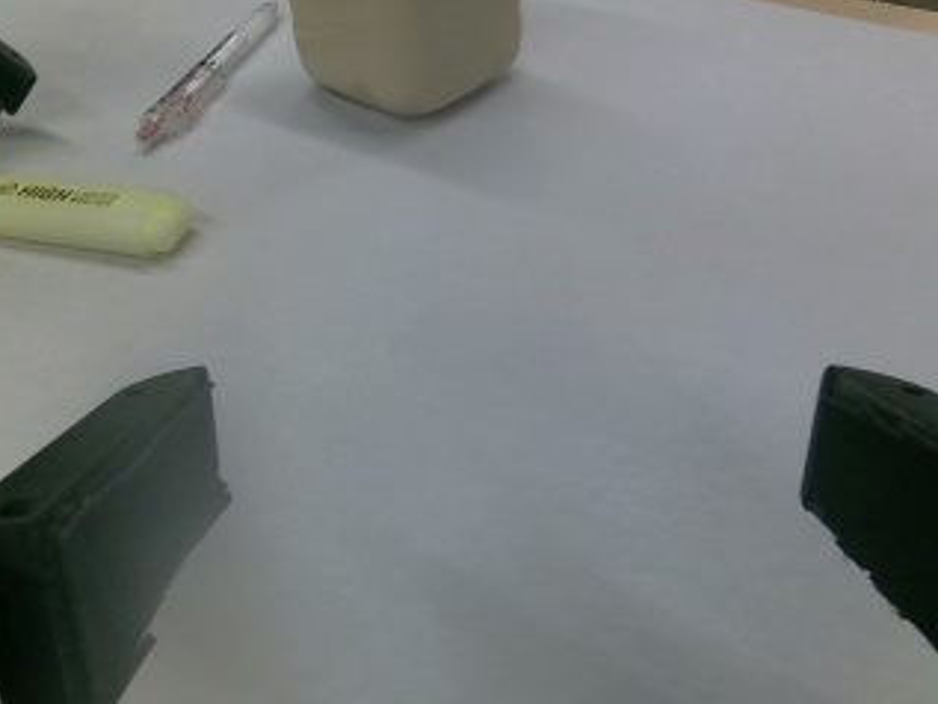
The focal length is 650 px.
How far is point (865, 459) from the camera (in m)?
0.078
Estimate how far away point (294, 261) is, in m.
0.206
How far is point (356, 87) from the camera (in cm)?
26.4
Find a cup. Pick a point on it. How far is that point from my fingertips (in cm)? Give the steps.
Where the fingertips would meet: pixel (502, 385), depth ≈ 11.2 cm
Cup: pixel (406, 45), depth ≈ 23.8 cm
Forward = object depth - fingertip depth = 23.8 - 11.2 = 12.6 cm
Right of the fingertips ≈ -2.5 cm
Down from the fingertips ≈ -11.9 cm
Total distance = √(forward² + right² + down²) = √(12.6² + (-2.5)² + (-11.9)²) = 17.5 cm
